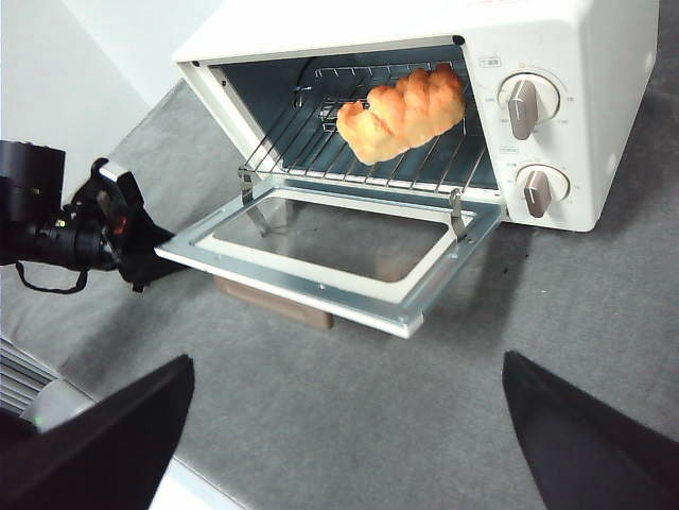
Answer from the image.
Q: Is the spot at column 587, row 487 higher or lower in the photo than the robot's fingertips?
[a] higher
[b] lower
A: [b]
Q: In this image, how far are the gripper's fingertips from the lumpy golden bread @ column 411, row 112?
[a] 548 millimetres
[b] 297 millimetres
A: [b]
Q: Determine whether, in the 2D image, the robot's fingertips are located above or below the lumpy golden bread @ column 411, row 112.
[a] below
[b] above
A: [a]
